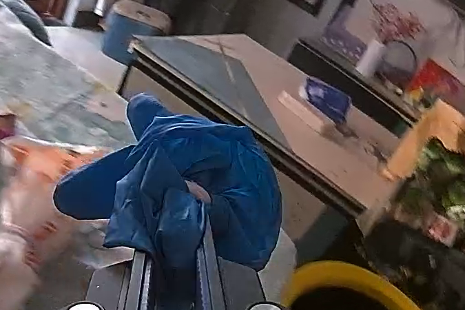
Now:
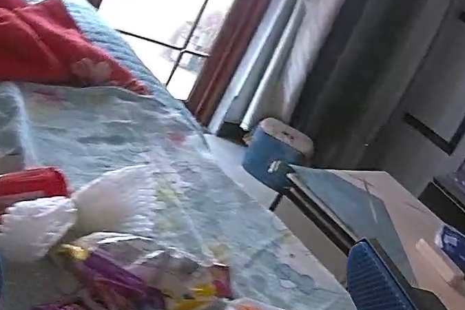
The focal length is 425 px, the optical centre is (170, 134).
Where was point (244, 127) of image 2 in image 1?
[98, 13]
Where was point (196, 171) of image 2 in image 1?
[1, 42]
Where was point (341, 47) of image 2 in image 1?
out of view
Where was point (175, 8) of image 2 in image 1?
out of view
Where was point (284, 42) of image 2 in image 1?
out of view
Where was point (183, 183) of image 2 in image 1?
out of view
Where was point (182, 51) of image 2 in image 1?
out of view
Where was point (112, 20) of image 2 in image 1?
out of view
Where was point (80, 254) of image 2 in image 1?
out of view
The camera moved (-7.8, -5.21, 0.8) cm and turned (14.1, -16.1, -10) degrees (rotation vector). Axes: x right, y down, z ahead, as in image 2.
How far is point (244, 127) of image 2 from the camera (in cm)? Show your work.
Same point in image 1: (98, 13)
Lens distortion: too large to triangulate
Depth by eye: about 220.9 cm
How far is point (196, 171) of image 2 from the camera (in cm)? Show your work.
Same point in image 1: (1, 42)
Lens distortion: too large to triangulate
Depth by eye: about 49.2 cm
